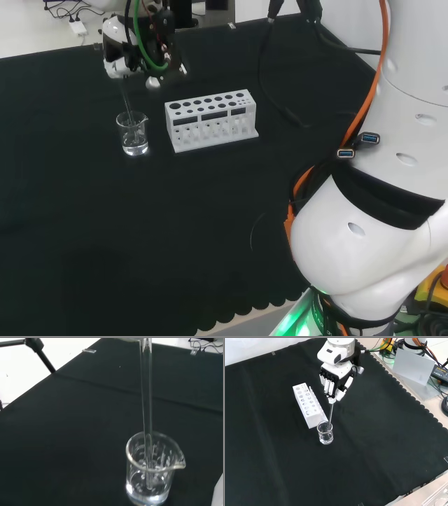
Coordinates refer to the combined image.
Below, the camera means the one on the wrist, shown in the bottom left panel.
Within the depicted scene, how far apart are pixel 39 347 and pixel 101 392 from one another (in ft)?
0.746

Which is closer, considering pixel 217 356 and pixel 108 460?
pixel 108 460

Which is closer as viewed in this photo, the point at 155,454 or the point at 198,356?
the point at 155,454

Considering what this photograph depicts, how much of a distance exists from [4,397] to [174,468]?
1.901m

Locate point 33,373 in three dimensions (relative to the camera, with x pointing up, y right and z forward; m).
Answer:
(0.486, -0.783, 2.160)

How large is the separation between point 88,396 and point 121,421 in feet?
0.415

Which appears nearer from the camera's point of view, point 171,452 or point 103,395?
point 171,452

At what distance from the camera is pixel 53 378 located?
602 millimetres

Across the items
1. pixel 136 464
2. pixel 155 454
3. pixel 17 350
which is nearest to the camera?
pixel 136 464

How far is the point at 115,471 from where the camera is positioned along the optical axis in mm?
359

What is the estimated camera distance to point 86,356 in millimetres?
706

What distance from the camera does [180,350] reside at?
28.83 inches

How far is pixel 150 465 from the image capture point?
1.081ft

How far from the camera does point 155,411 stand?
48.0 centimetres

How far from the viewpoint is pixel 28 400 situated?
1.716 feet

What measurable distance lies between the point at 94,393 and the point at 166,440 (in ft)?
0.965

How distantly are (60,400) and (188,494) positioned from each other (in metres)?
0.351

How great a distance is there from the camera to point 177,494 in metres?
0.326

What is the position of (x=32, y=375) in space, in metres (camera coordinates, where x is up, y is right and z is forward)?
(0.458, -0.779, 2.131)

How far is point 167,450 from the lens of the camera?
293mm

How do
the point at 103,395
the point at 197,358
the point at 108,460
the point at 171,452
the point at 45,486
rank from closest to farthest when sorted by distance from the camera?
the point at 171,452, the point at 45,486, the point at 108,460, the point at 103,395, the point at 197,358

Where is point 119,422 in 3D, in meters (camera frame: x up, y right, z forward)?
(-0.001, 0.017, 0.455)

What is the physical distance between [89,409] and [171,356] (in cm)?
36.7
